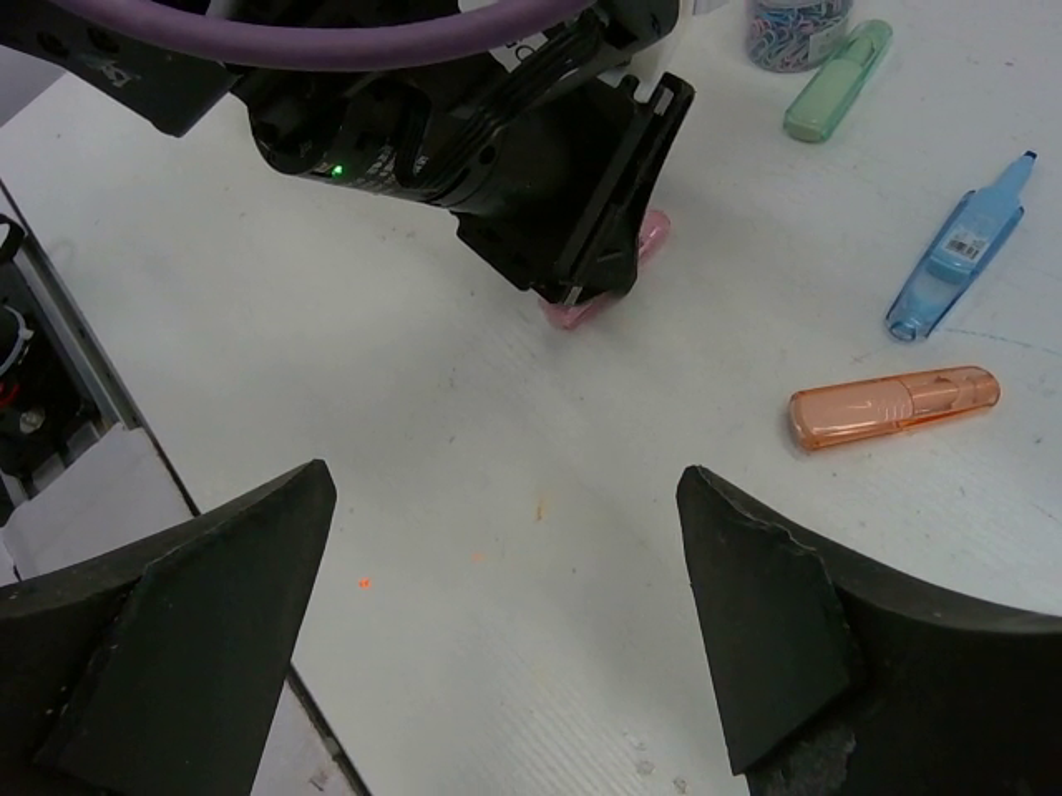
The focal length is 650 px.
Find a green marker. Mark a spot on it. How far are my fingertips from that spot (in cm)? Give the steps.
Where the fingertips would meet: at (504, 479), depth ≈ 14.9 cm
Green marker: at (813, 116), depth ≈ 34.6 cm
Forward = object depth - fingertip depth = 34.6 - 14.9 = 19.7 cm
Right of the fingertips ≈ 15.8 cm
Down from the fingertips ≈ -17.3 cm
Distance = √(forward² + right² + down²) = √(19.7² + 15.8² + (-17.3)²) = 30.6 cm
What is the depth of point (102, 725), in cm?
7.1
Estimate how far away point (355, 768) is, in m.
0.295
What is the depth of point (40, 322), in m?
0.467
